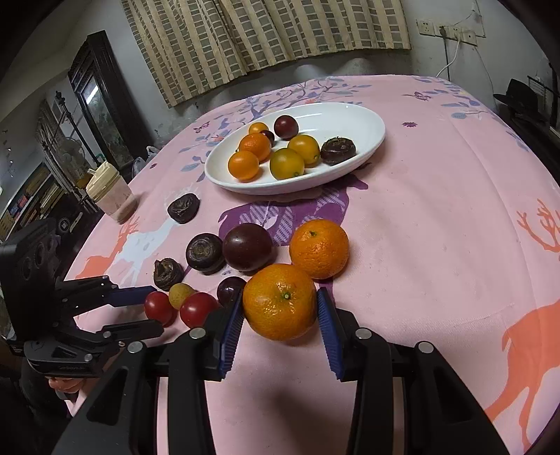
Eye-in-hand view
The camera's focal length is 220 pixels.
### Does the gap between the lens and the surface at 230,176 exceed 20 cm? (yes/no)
Yes

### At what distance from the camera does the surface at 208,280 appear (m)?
0.194 m

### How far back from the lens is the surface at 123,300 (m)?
0.166 m

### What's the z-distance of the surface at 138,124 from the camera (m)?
1.220 m

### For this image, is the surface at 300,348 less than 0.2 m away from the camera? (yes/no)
Yes

